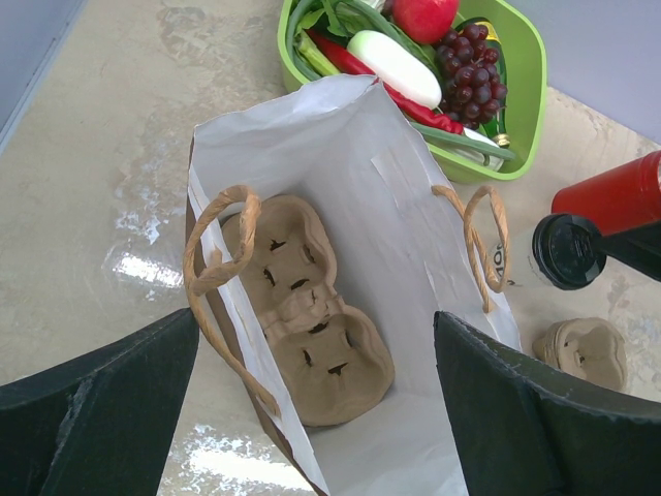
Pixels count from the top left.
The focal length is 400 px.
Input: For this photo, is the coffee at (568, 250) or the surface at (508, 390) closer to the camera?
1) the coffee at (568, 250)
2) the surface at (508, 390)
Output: 2) the surface at (508, 390)
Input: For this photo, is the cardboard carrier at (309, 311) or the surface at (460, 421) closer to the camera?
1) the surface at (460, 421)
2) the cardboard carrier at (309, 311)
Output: 1) the surface at (460, 421)
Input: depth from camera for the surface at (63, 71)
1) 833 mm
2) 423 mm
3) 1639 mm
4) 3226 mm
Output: 2) 423 mm
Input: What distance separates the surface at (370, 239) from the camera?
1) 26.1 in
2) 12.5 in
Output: 2) 12.5 in
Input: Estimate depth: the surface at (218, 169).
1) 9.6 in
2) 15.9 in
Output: 1) 9.6 in
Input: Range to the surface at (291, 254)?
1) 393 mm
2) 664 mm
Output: 1) 393 mm
